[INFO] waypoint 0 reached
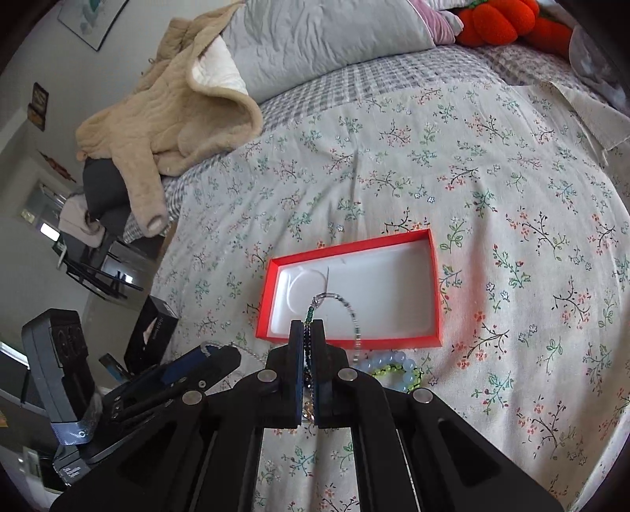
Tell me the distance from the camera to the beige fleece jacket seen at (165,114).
Relative to the camera, the beige fleece jacket seen at (165,114) sits at a depth of 750 millimetres.

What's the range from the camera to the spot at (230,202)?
Looking through the camera, the spot at (230,202) is about 534 millimetres away.

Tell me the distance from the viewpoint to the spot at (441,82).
From the viewpoint of this photo, the spot at (441,82) is 294 millimetres away.

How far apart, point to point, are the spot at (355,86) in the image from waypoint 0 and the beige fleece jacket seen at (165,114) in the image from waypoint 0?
The segment joining the spot at (355,86) in the image from waypoint 0 and the beige fleece jacket seen at (165,114) in the image from waypoint 0 has a length of 822 millimetres.

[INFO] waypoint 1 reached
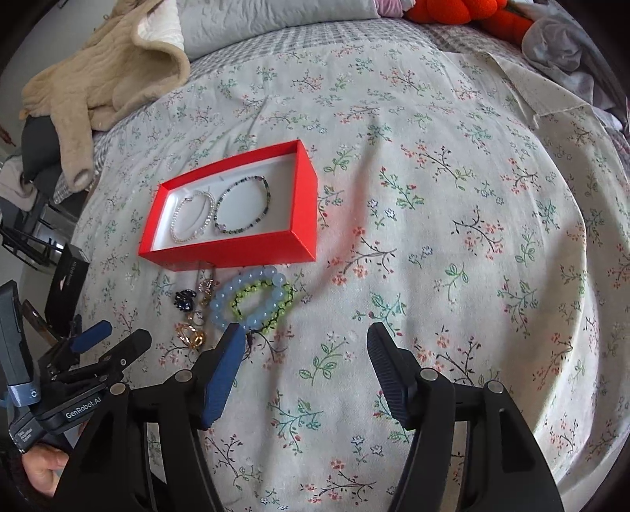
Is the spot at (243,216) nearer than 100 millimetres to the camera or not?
No.

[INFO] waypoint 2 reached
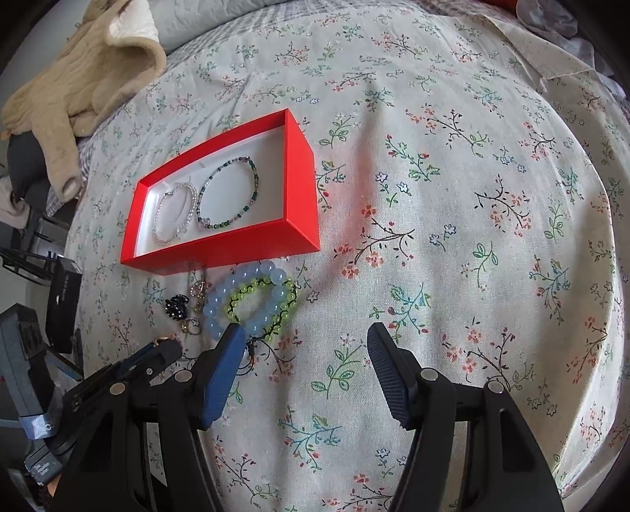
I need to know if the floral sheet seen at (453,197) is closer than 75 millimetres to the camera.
No.

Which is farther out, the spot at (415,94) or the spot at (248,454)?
Of the spot at (415,94) and the spot at (248,454), the one with the larger depth is the spot at (415,94).

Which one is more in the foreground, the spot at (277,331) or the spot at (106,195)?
When the spot at (277,331) and the spot at (106,195) are compared by distance to the camera, the closer is the spot at (277,331).

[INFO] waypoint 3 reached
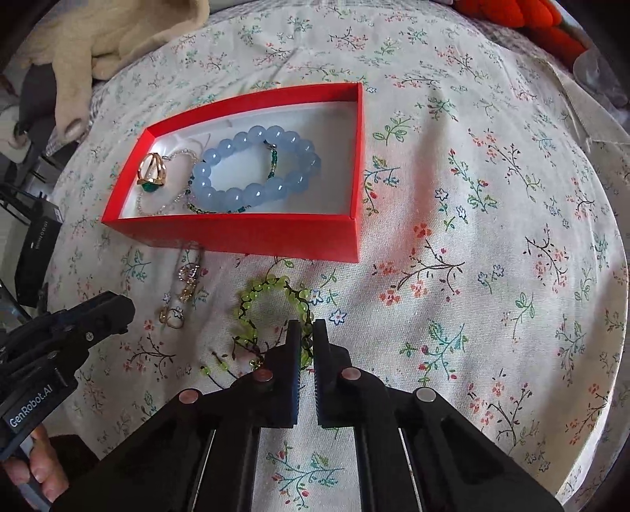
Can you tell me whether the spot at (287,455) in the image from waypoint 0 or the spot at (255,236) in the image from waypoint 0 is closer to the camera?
When the spot at (287,455) in the image from waypoint 0 and the spot at (255,236) in the image from waypoint 0 are compared by distance to the camera, the closer is the spot at (287,455) in the image from waypoint 0.

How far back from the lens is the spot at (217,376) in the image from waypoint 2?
Measured from the camera, the spot at (217,376) in the image from waypoint 2 is 78 millimetres away.

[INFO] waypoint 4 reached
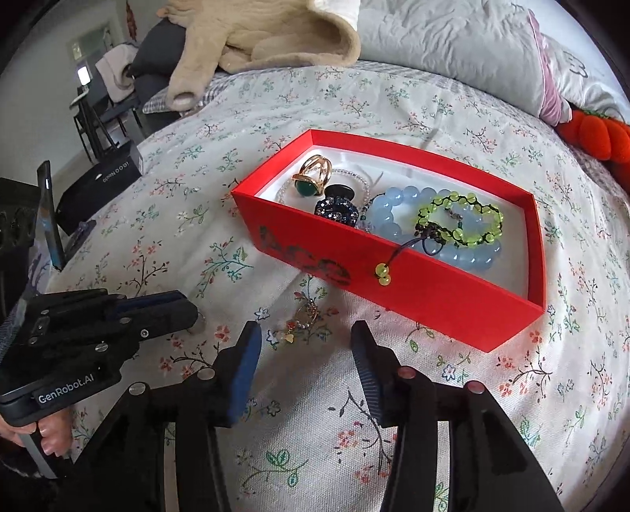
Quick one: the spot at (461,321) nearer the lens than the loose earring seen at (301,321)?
Yes.

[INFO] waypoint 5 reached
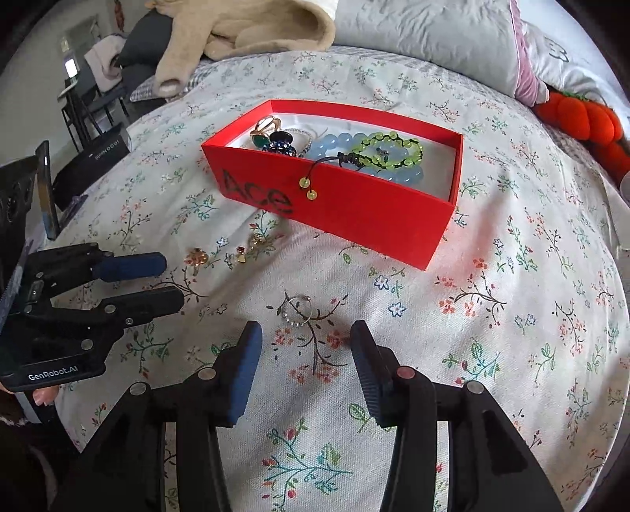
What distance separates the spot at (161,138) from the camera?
The spot at (161,138) is at a depth of 292 millimetres.

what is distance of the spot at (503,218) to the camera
The spot at (503,218) appears at a camera distance of 160 millimetres.

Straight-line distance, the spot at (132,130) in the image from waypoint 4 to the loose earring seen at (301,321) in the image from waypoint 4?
Measured in 3D, the distance from the spot at (132,130) in the image from waypoint 4 to the loose earring seen at (301,321) in the image from waypoint 4 is 3321 millimetres.

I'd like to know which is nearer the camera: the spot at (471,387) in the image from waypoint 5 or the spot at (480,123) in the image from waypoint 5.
Of the spot at (480,123) in the image from waypoint 5 and the spot at (471,387) in the image from waypoint 5, the one nearer the lens is the spot at (471,387) in the image from waypoint 5.

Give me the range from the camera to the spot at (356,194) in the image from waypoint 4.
The photo places the spot at (356,194) in the image from waypoint 4 at a depth of 155 millimetres.

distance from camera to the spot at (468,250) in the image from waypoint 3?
Seen from the camera, the spot at (468,250) in the image from waypoint 3 lies at a depth of 131 millimetres.

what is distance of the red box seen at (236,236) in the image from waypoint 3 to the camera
The red box seen at (236,236) in the image from waypoint 3 has a depth from the camera of 122 millimetres.

